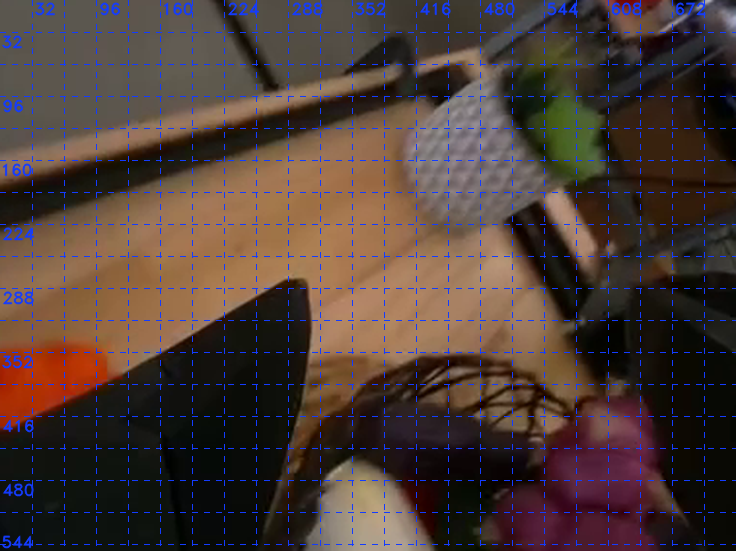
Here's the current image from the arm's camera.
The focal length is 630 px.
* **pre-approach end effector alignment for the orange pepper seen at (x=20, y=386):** left: 7 in, down: 4 in
